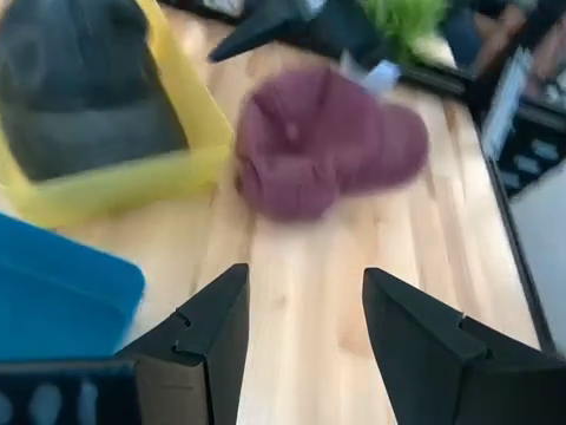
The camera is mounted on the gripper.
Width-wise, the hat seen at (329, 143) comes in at 14.6cm.
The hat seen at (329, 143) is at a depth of 43.4cm.
